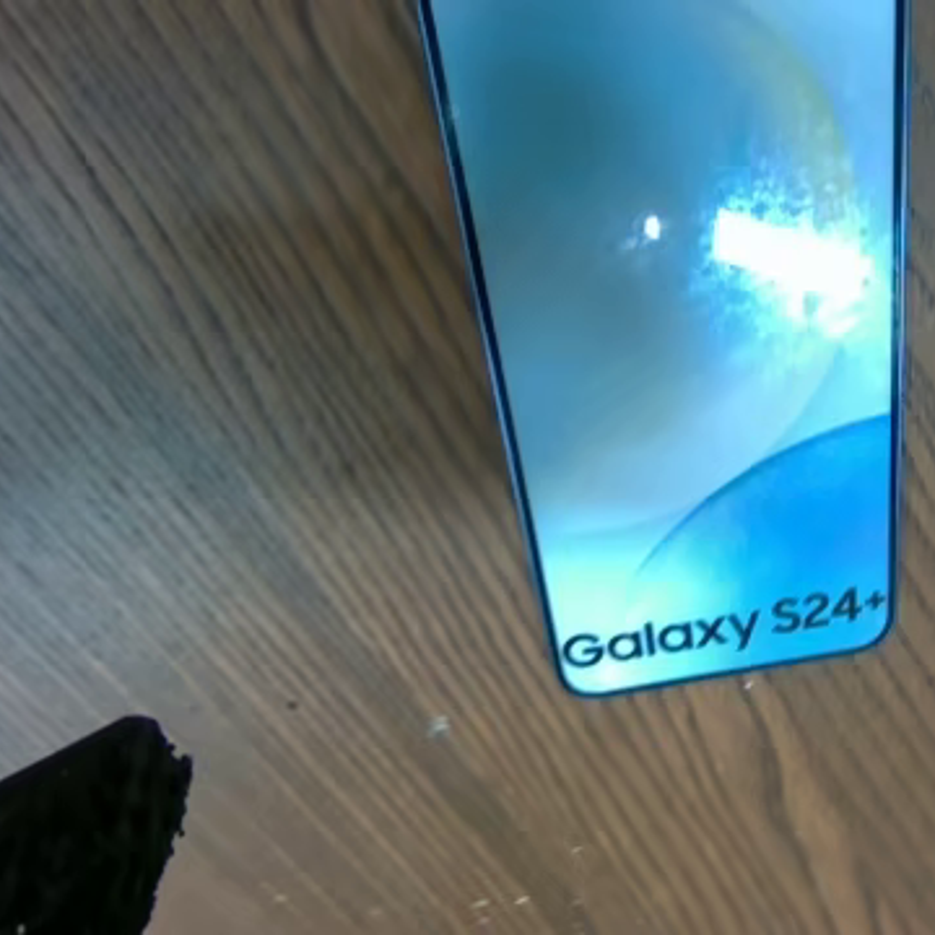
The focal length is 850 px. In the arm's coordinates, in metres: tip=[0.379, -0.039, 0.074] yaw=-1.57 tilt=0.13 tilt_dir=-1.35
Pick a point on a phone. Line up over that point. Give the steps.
Phone: pixel (676, 338)
Spot straight below the gripper: (533, 485)
Error right in the picture ≈ 0.025 m
Error up in the picture ≈ 0.029 m
Picture right, in the arm's axes = (cos(yaw), sin(yaw)) = (cos(-1.57), sin(-1.57)) = (0.001, -1.000)
Picture up, in the arm's axes = (-sin(yaw), cos(yaw)) = (1.000, 0.001)
Move = error right × picture right + error up × picture up = 0.025 × (0.001, -1.000) + 0.029 × (1.000, 0.001) = (0.029, -0.025) m
Goal = tip + move = (0.379, -0.039) + (0.029, -0.025) = (0.408, -0.064) m
Length of the move = √(0.029² + (-0.025)²) = 0.038 m
Lined up before the move (within 0.02 m)? 0.038 ≥ 0.02, so no
